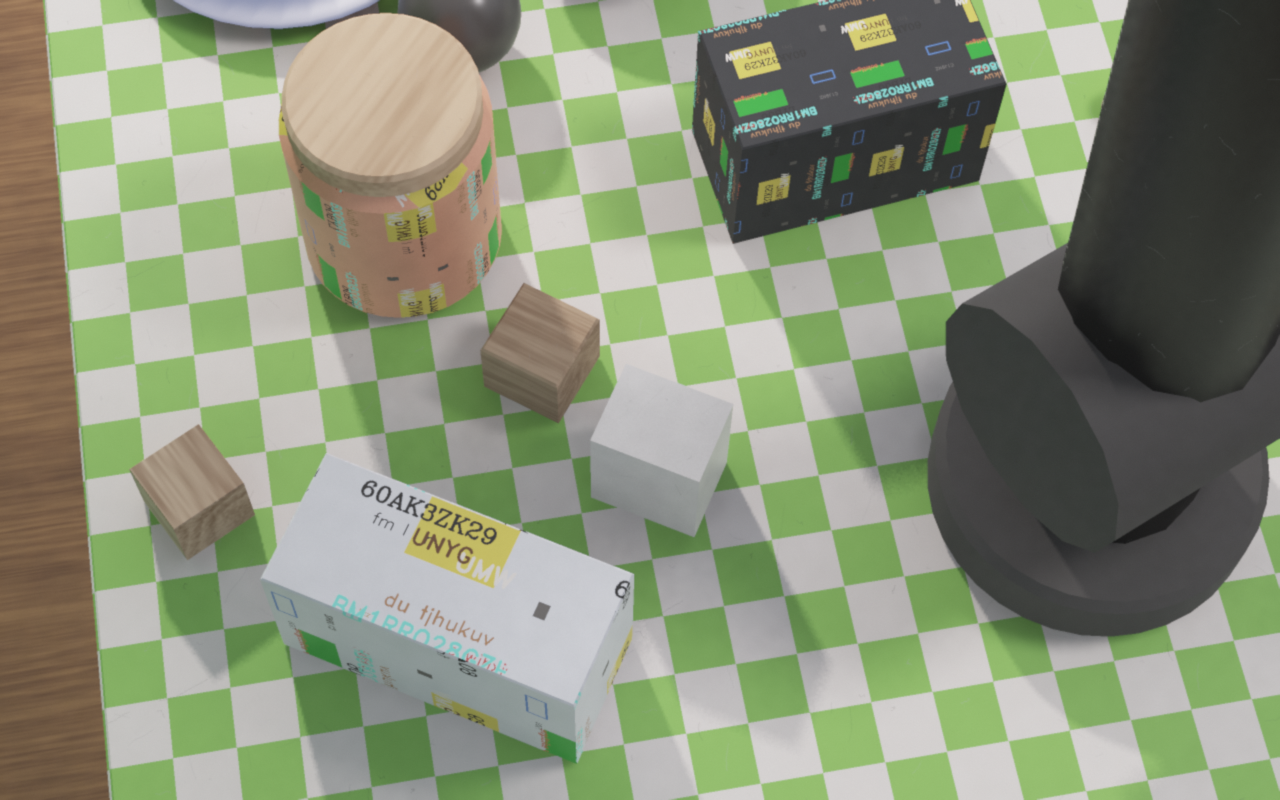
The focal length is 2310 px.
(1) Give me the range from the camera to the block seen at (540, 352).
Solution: 97.6 centimetres
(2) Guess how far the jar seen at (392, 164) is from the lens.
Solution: 92.2 centimetres
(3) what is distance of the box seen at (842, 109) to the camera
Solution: 97.8 centimetres
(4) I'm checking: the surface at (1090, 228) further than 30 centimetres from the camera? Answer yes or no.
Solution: Yes
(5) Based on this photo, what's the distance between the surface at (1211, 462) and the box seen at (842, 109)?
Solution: 23.2 centimetres
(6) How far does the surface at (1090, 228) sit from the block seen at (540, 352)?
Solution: 27.6 centimetres
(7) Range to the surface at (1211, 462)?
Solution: 84.8 centimetres
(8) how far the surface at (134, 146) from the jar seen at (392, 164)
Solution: 19.4 centimetres
